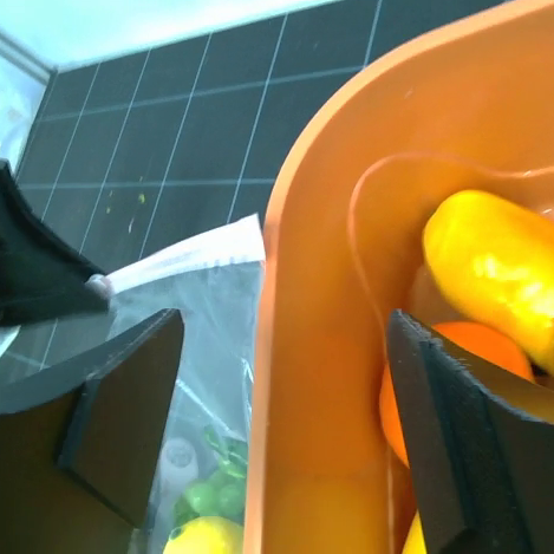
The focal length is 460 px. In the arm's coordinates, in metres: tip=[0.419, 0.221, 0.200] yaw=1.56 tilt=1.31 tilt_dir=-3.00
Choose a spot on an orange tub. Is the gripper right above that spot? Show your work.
Orange tub: pixel (551, 78)
Where the gripper would land: (360, 362)
Gap right in the picture ≈ 0.093 m
Gap up in the picture ≈ 0.093 m
Picture right, in the arm's axes = (cos(yaw), sin(yaw)) = (cos(1.56), sin(1.56)) = (0.011, 1.000)
Picture up, in the arm's axes = (-sin(yaw), cos(yaw)) = (-1.000, 0.011)
Move = gap right × picture right + gap up × picture up = 0.093 × (0.011, 1.000) + 0.093 × (-1.000, 0.011) = (-0.092, 0.094) m
New position = tip + move = (0.419, 0.221) + (-0.092, 0.094) = (0.327, 0.315) m
Length of the move = √((-0.092)² + 0.094²) = 0.132 m
Lined up (within 0.02 m)? 0.132 ≥ 0.02, so no
